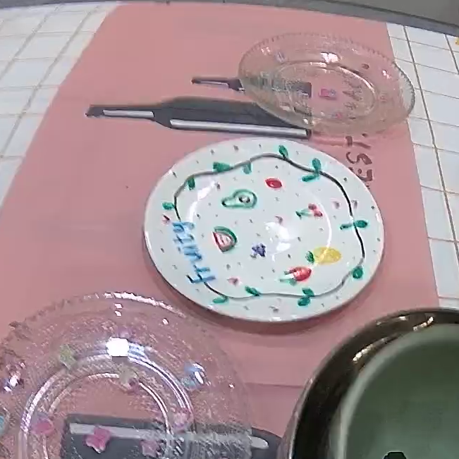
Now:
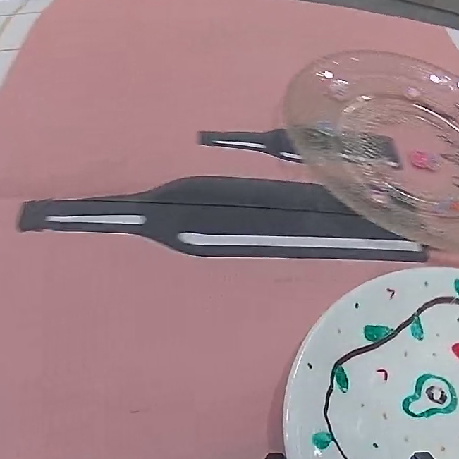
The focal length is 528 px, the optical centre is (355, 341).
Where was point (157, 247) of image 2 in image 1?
[158, 126]
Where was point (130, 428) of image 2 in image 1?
[121, 193]
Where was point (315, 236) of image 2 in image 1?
[242, 124]
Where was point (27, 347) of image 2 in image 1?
[80, 160]
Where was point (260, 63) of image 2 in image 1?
[238, 43]
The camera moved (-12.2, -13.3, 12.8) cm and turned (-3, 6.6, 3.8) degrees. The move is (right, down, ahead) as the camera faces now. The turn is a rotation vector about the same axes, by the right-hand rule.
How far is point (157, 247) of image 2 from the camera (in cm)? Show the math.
Same point in image 1: (158, 126)
Lens distortion: too large to triangulate
Estimated depth ≈ 19.7 cm
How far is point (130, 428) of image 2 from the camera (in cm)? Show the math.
Same point in image 1: (121, 193)
Lens distortion: too large to triangulate
Estimated depth ≈ 16.4 cm
